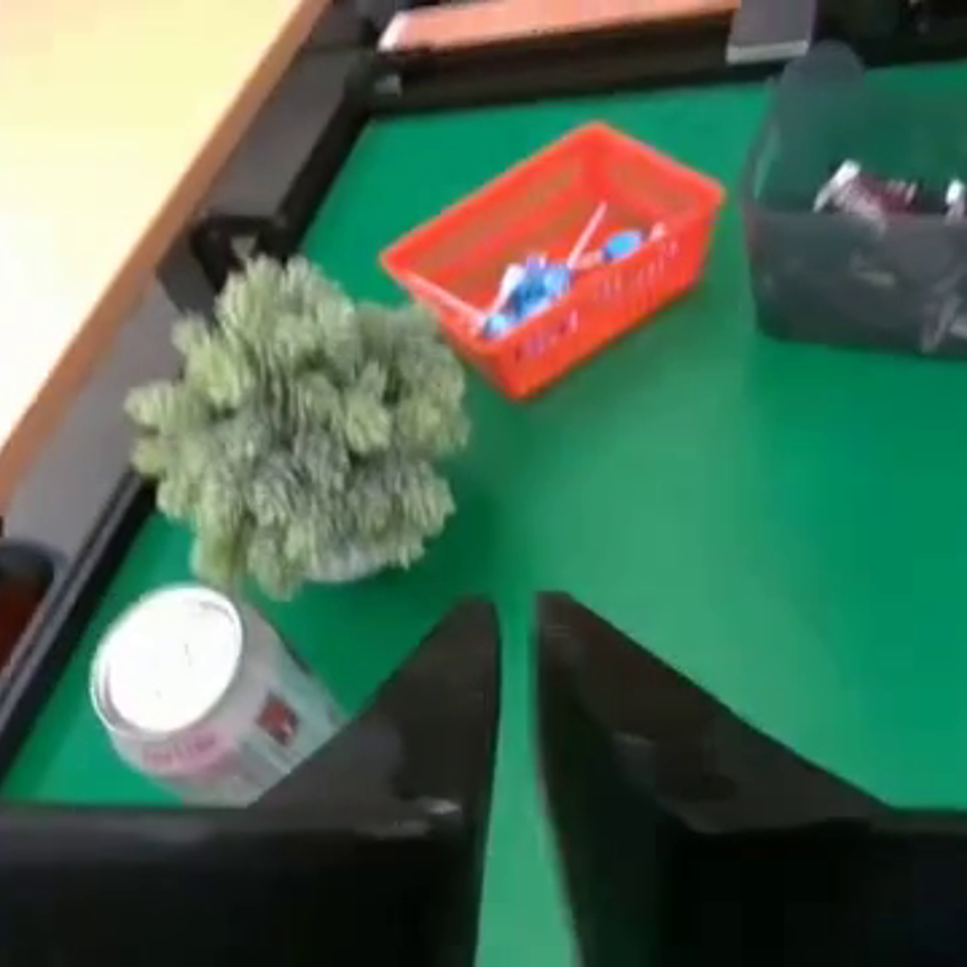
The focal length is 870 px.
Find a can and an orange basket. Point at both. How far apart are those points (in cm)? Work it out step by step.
Can: pixel (216, 707), depth ~ 26.9 cm
Orange basket: pixel (597, 186), depth ~ 51.7 cm
Gap in the image plane ~ 30.3 cm
Depth gap = 51.7 - 26.9 = 24.8 cm
Total distance = sqrt(gap in the image plane**2 + depth gap**2) = sqrt(30.3**2 + 24.8**2) = 39.2 cm
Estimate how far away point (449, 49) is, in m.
0.698
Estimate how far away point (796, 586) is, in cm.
36.0
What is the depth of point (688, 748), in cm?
6.7
